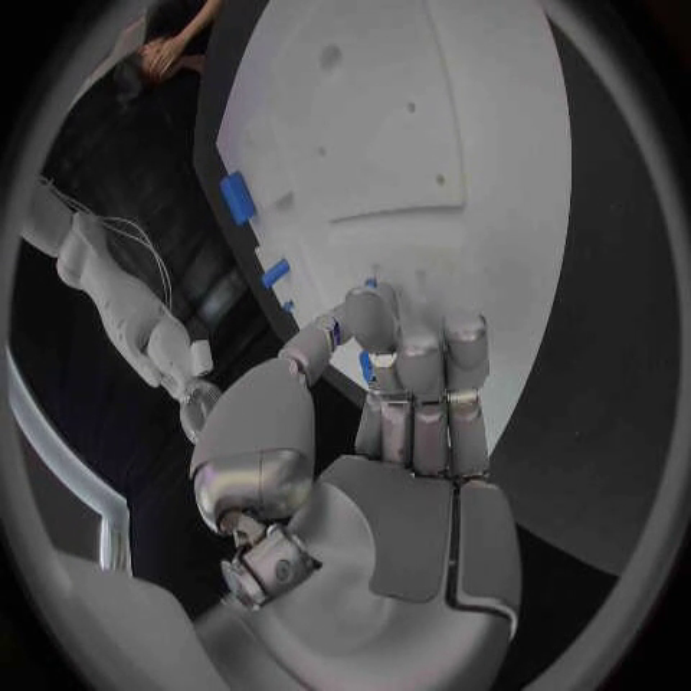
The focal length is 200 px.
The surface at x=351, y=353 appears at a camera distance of 29cm.
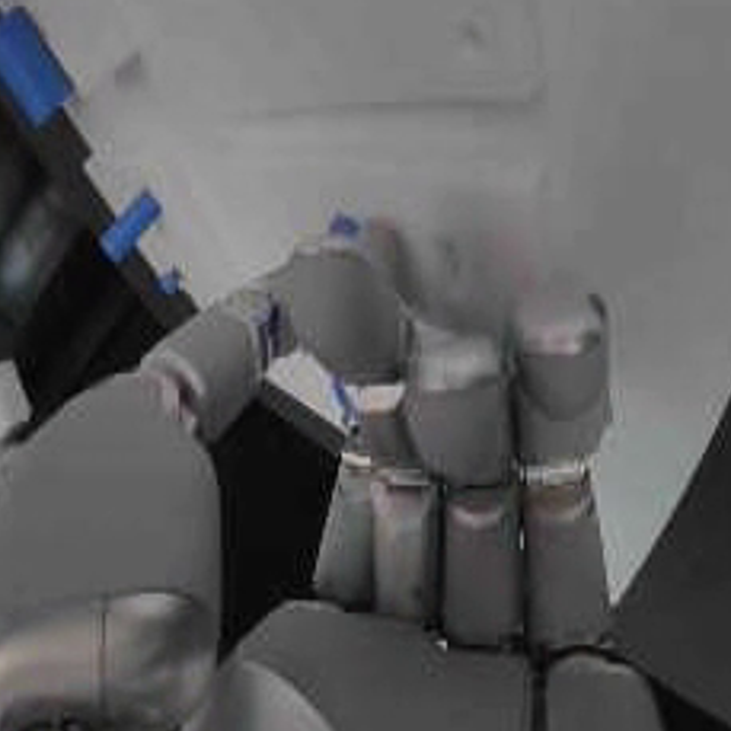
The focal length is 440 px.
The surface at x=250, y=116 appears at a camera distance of 14cm.
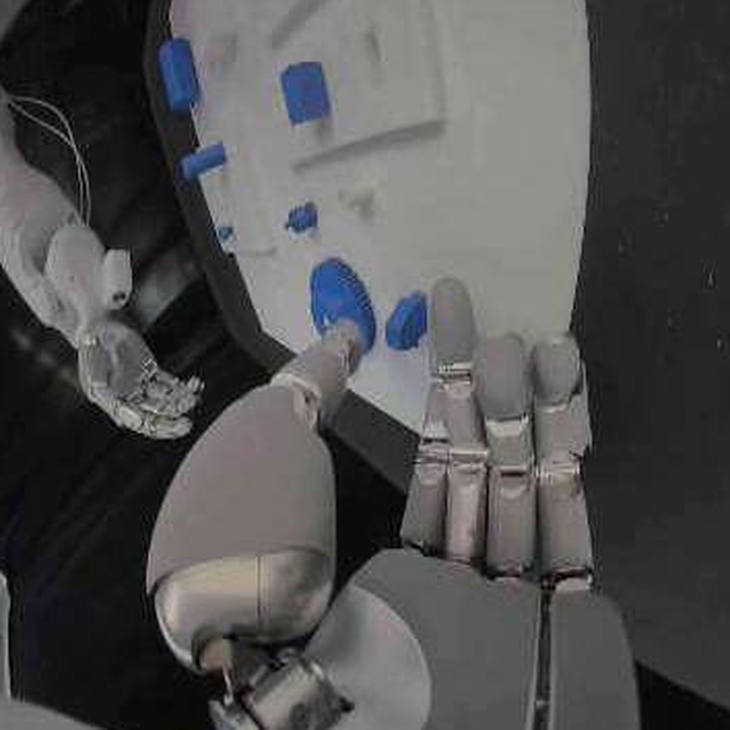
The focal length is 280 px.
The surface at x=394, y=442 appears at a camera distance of 28cm.
